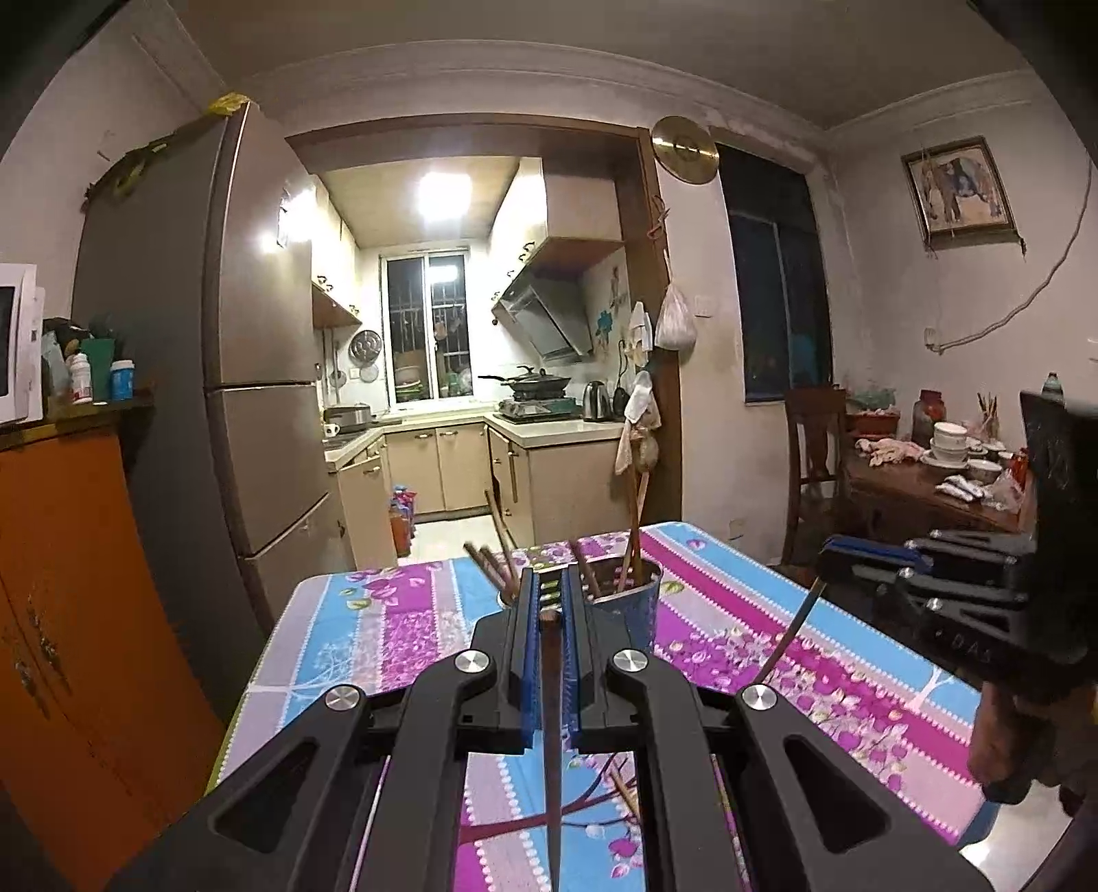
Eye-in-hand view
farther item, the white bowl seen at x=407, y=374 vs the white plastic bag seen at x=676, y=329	the white bowl
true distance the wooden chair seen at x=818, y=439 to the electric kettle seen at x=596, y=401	1165 mm
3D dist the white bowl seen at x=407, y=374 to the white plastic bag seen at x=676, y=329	2631 mm
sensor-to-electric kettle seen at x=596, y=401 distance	2130 mm
